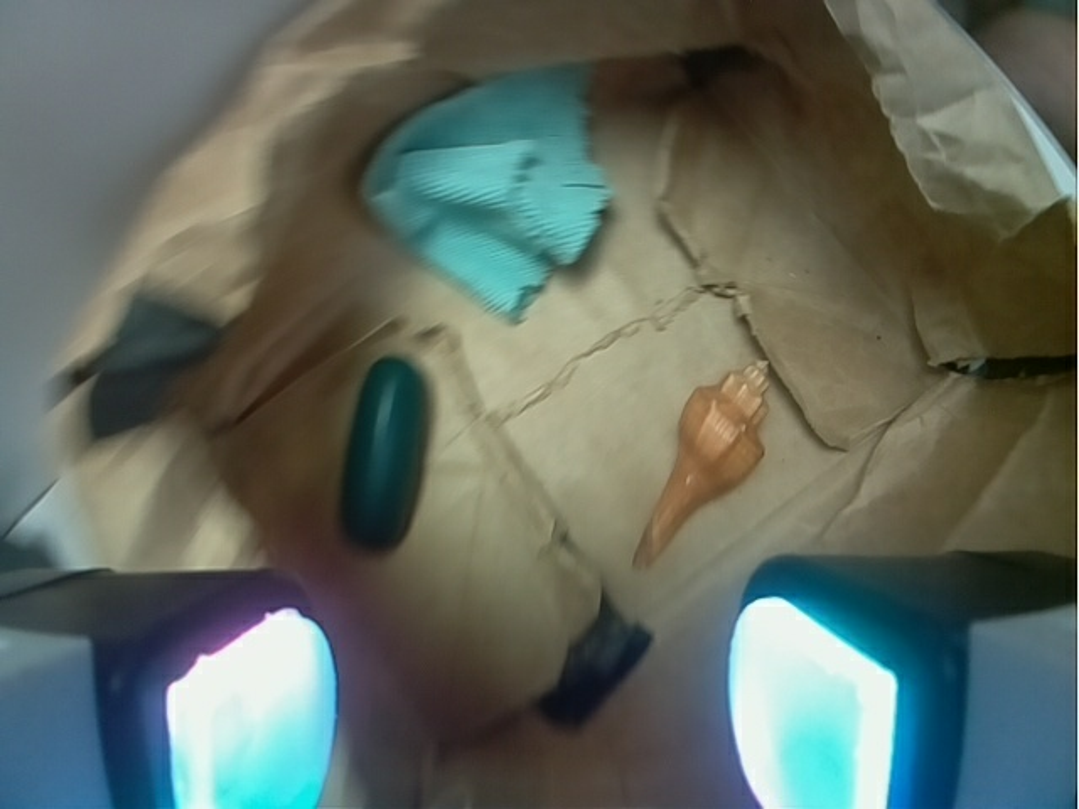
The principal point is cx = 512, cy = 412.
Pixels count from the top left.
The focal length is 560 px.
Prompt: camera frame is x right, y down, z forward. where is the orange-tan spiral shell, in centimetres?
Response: (6.9, 1.6, 19.2)

